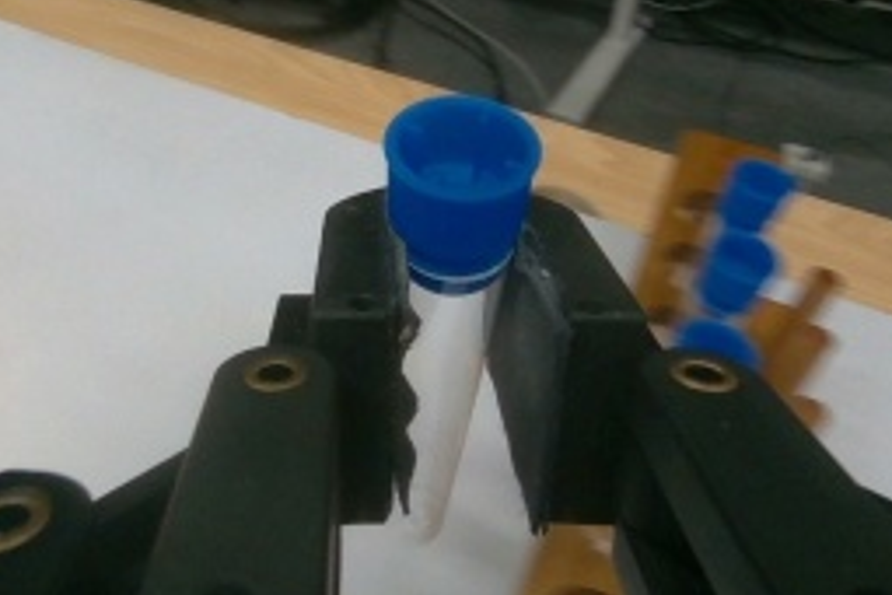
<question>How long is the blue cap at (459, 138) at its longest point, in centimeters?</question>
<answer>approx. 2 cm</answer>
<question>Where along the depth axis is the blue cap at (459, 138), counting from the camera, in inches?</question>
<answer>approx. 3 in</answer>
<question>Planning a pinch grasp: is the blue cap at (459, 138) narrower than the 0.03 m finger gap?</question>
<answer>yes</answer>
